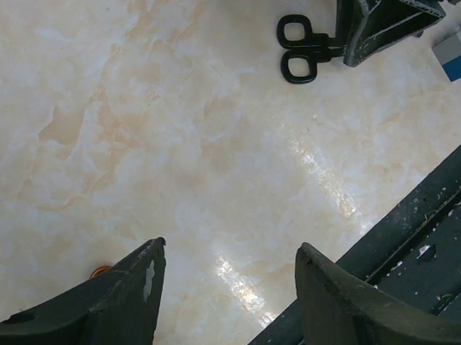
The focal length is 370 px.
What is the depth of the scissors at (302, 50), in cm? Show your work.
Actual size: about 5.1 cm
Edges: (284, 78), (314, 33)
Size in pixels = sqrt((314 - 284)^2 + (78 - 33)^2) = 54 px
Distance = focal length * actual size / size in pixels = 370 * 5.1 / 54 = 34.9 cm
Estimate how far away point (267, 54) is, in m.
0.330
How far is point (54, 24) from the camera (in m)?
0.304
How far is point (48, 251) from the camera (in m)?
0.300
